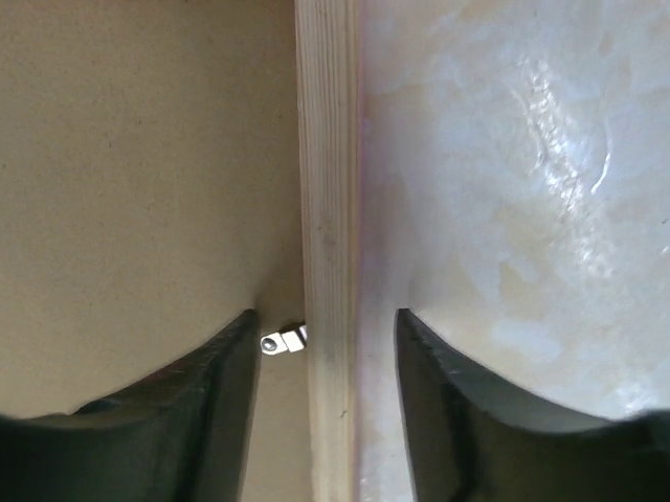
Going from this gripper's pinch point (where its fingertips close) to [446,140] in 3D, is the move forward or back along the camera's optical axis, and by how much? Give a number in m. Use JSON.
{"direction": "back", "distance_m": 0.018}

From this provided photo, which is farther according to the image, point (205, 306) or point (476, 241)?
point (205, 306)

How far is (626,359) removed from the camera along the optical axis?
0.151 meters

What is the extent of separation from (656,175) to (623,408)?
85 mm

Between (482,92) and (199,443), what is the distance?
4.35 inches

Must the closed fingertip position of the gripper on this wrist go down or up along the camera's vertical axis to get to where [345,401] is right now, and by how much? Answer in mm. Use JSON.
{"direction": "down", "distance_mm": 35}

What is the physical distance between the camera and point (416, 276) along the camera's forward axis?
150 mm

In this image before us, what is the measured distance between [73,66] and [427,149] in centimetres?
10.9

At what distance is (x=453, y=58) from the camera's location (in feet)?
0.399

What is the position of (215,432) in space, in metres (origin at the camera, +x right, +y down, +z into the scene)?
(-0.023, 0.035, 0.088)

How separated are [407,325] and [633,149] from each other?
0.080 meters

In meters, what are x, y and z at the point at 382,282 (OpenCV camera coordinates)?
(0.016, 0.011, 0.152)

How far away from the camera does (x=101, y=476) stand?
50mm

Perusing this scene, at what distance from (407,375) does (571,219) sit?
0.069 m

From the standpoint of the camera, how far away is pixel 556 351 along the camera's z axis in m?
0.153

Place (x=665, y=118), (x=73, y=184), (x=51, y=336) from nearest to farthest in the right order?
(x=665, y=118) → (x=73, y=184) → (x=51, y=336)

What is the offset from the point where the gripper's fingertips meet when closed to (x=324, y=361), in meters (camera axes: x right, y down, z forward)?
(-0.002, 0.019, 0.015)

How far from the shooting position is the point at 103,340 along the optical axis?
0.580 feet

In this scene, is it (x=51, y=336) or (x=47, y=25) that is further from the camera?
(x=51, y=336)

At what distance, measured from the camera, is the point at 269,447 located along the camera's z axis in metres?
0.188

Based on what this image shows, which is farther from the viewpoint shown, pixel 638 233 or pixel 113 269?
pixel 113 269

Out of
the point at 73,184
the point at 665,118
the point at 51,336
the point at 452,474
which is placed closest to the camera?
the point at 452,474

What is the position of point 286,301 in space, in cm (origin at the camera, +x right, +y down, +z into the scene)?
(-1.7, 1.8, 15.9)

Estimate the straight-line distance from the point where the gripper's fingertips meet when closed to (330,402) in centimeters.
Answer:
4.2

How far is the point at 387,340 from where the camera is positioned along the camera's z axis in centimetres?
16.1

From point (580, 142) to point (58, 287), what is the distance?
0.184m

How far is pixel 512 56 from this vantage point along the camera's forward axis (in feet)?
0.392
